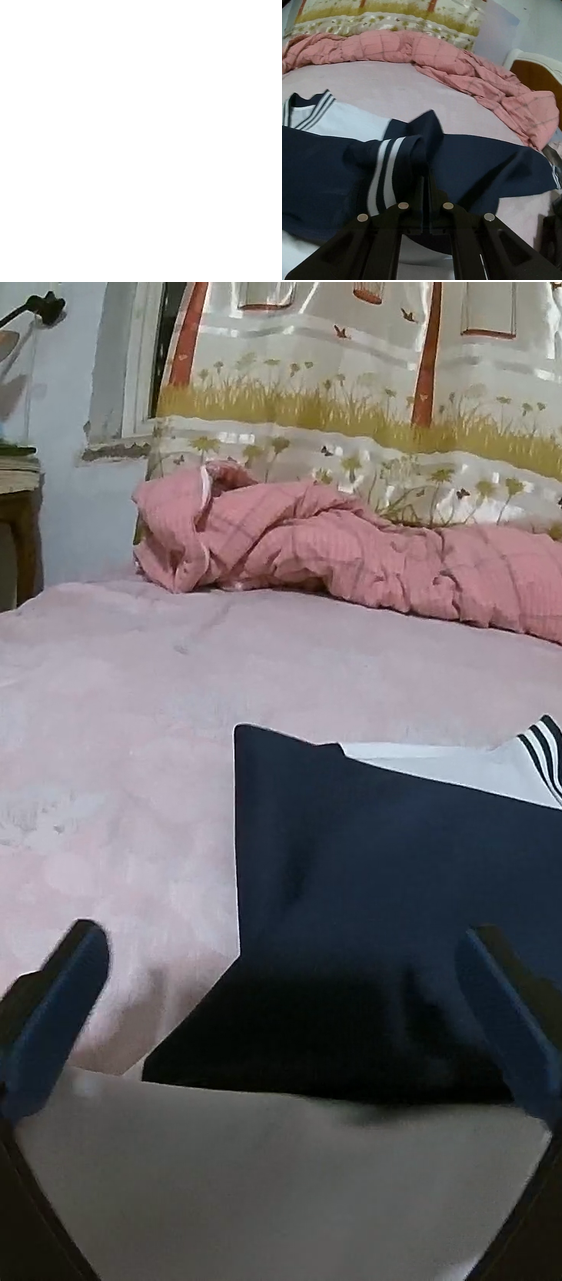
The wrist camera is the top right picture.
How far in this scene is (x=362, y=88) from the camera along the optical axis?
0.332 metres

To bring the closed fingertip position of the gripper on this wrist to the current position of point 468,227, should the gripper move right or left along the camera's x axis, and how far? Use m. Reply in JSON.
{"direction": "right", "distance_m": 0.020}

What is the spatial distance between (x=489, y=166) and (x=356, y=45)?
2.472ft

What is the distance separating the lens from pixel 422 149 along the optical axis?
125mm

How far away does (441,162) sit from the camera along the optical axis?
203 millimetres

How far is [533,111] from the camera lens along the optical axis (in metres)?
0.364

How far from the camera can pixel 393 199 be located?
112 mm

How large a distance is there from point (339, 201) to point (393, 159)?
8.6 cm

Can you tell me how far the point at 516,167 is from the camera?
204 millimetres

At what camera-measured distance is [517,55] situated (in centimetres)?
77.9

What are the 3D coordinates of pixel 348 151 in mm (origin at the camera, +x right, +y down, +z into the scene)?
(-104, 15, 168)

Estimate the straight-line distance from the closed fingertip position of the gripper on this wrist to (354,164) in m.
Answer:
0.099

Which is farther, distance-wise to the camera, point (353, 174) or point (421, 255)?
point (353, 174)

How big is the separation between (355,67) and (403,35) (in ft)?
1.107

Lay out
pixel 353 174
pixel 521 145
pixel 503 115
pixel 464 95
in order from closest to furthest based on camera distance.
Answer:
pixel 353 174 → pixel 521 145 → pixel 503 115 → pixel 464 95

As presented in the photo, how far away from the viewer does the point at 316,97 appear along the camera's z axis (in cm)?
24.0

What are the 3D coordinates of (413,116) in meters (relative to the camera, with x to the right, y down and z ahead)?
(-0.017, -0.052, 0.288)

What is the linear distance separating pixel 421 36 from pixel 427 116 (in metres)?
0.610

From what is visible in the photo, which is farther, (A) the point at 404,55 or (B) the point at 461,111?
(A) the point at 404,55

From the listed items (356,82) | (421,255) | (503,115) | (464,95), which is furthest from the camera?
(464,95)

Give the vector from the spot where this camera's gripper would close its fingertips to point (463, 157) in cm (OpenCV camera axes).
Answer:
(6.5, -1.2, 8.8)

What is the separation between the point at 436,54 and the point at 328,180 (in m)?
0.632

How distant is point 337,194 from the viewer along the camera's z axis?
128mm

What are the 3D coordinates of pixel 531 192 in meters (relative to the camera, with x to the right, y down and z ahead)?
(0.239, 0.112, 0.198)

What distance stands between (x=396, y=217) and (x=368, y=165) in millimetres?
97

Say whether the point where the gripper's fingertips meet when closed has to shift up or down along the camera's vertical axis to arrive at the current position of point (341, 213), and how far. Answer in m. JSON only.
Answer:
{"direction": "down", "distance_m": 0.040}

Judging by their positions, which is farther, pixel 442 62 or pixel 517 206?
pixel 442 62
